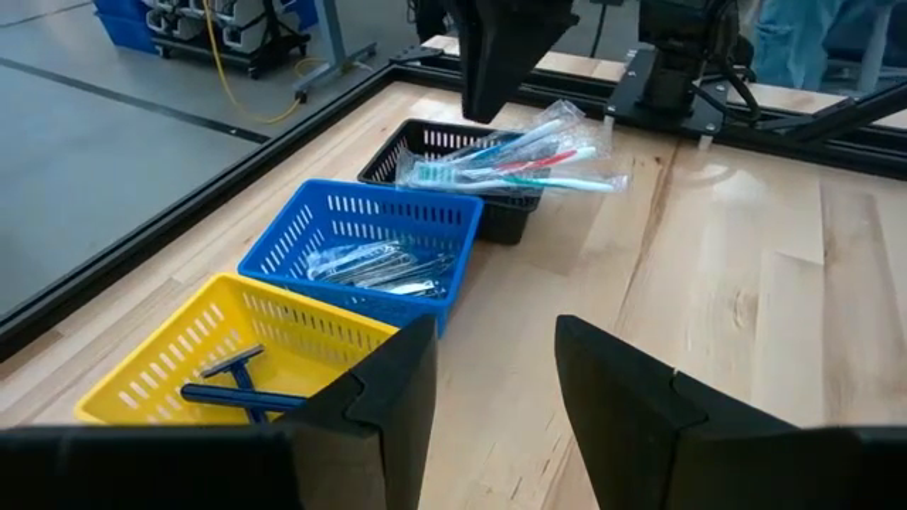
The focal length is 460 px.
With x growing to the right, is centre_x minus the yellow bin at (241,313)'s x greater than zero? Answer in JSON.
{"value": "yes"}

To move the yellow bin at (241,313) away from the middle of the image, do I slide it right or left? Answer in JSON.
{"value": "left"}

